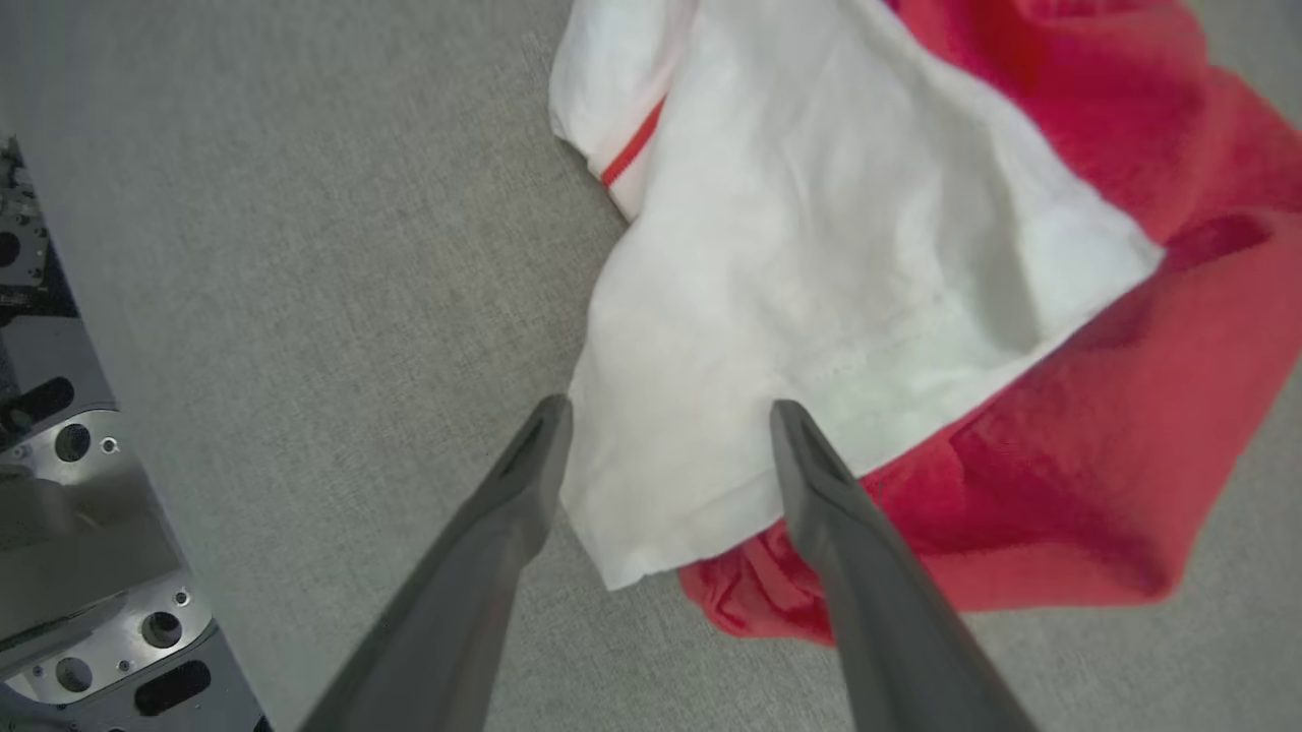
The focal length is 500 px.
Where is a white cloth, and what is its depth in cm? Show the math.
Pixel: (870, 250)
Edges: (594, 294), (1142, 279)
Size in pixels = sqrt((1142 - 594)^2 + (294 - 279)^2) = 548 px
True size: about 9.5 cm
Distance = focal length * true size / size in pixels = 500 * 9.5 / 548 = 8.7 cm
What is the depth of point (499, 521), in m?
0.078
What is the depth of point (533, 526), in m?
0.085
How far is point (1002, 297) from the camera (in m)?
0.081
